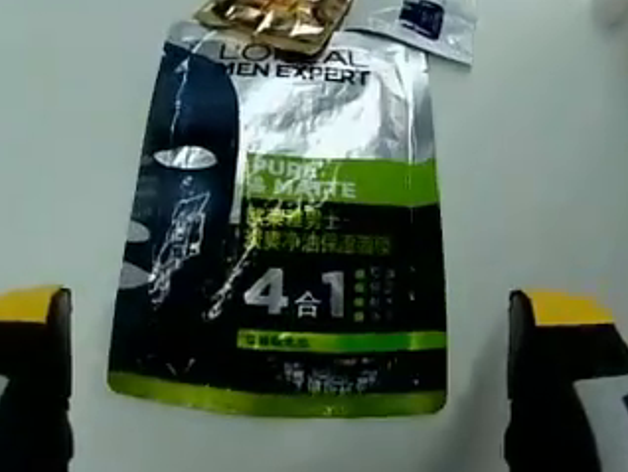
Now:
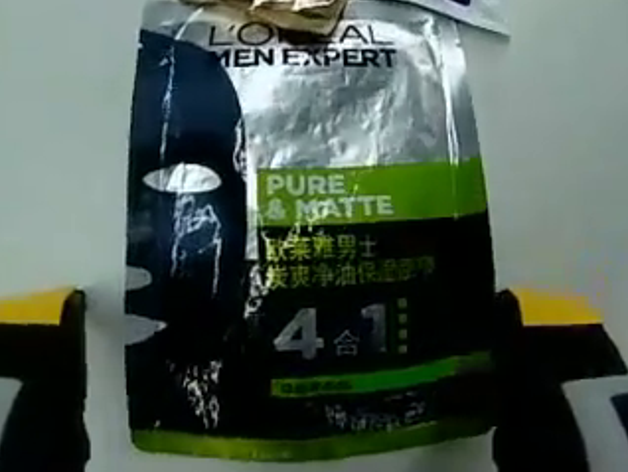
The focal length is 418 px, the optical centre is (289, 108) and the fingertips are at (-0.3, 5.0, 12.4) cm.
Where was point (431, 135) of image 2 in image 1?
[394, 139]
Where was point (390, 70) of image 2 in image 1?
[363, 86]
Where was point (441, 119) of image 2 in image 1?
[404, 127]
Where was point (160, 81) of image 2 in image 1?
[175, 83]
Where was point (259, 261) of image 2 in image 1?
[240, 226]
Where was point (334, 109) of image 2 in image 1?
[314, 113]
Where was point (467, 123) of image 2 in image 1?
[426, 132]
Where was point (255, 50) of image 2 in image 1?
[255, 64]
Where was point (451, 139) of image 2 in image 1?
[411, 143]
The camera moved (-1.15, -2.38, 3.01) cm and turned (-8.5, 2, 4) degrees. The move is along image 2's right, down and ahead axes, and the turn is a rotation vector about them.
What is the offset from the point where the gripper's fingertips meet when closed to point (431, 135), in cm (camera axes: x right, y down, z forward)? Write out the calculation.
In image 1: (394, 139)
Lens distortion: small
Corrected for the turn = (394, 139) rotated by (8.5, -2, -4) degrees = (378, 70)
Disparity in y = 70 − 135 = -65 px
Pixels from centre = 70 − 108 = -38 px
Depth = (focal length × move down − pixels from centre × move ahead) / disparity = (418 × (-2.38) − (-38) × 3.01) / (-65) = (-994.84 − (-114.38)) / (-65) = -880.46 / (-65) = 13.5 cm
Right of the camera ≈ 4.8 cm
Down from the camera ≈ 0.9 cm
From the fingertips = (right, down, depth) − fingertips = (4.8, 0.9, 13.5) − (-0.3, 5.0, 12.4) = (5.1, -4.1, 1.1) cm
Between the fingers? no
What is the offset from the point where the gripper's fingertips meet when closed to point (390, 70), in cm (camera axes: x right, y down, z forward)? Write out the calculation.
In image 1: (363, 86)
Lens distortion: small
Corrected for the turn = (363, 86) rotated by (8.5, -2, -4) degrees = (345, 18)
Disparity in y = 18 − 70 = -52 px
Pixels from centre = 18 − 108 = -90 px
Depth = (focal length × move down − pixels from centre × move ahead) / disparity = (418 × (-2.38) − (-90) × 3.01) / (-52) = (-994.84 − (-270.9)) / (-52) = -723.94 / (-52) = 13.9 cm
Right of the camera = (x − centre x) × depth / focal length = (390 − 289) × 13.9 / 418 = 3.4 cm
Down from the camera = (y − centre y) × depth / focal length = (70 − 108) × 13.9 / 418 = -1.3 cm
From the fingertips = (right, down, depth) − fingertips = (3.4, -1.3, 13.9) − (-0.3, 5.0, 12.4) = (3.7, -6.3, 1.5) cm
Between the fingers? no
